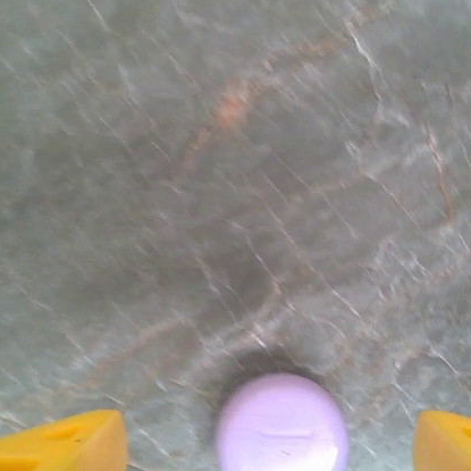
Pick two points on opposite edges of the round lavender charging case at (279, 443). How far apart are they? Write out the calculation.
Real span ≈ 4.7 cm
Edges: (217, 443), (347, 443)
Span in pixels = 347 − 217 = 130 px
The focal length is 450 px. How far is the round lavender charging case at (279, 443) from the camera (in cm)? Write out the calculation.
Distance from the camera = focal length × real span / span in pixels = 450 × 4.7 / 130 = 16.3 cm
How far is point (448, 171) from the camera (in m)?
0.19
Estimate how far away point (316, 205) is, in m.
0.18
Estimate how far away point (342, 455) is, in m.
0.16
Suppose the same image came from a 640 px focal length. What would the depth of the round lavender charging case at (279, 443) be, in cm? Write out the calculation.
Distance from the camera = focal length × real span / span in pixels = 640 × 4.7 / 130 = 23.1 cm
